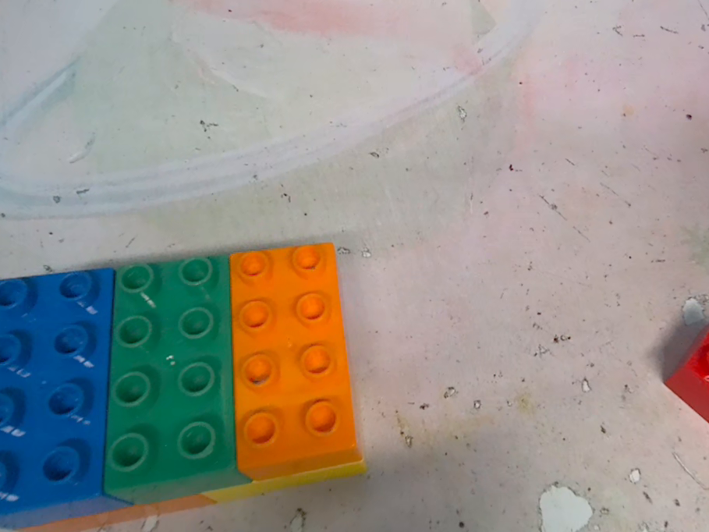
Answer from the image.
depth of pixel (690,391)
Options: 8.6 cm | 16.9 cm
16.9 cm
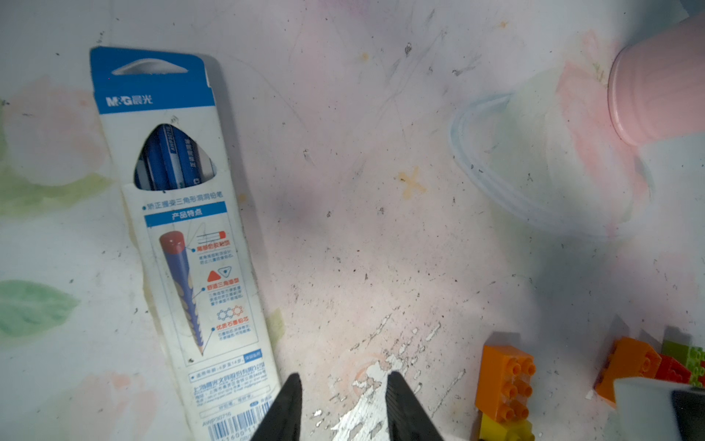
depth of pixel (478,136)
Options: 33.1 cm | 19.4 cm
19.4 cm
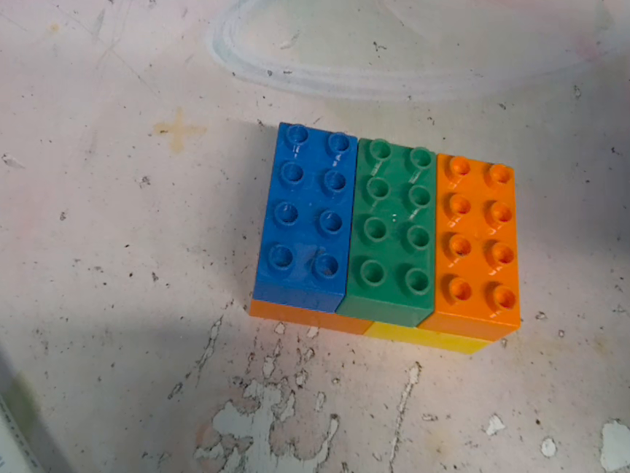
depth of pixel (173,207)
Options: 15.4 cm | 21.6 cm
21.6 cm
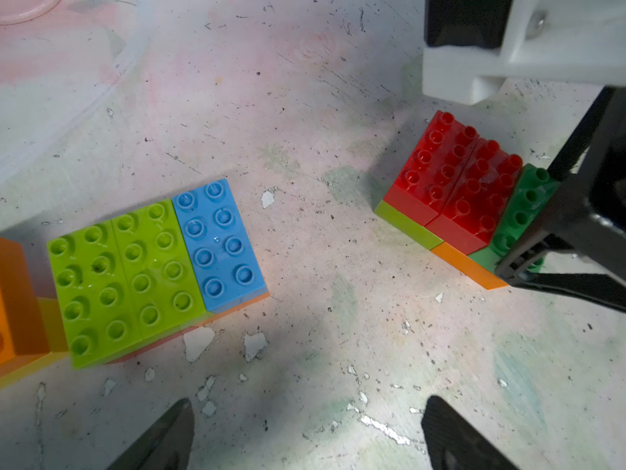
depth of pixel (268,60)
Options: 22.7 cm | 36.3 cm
22.7 cm
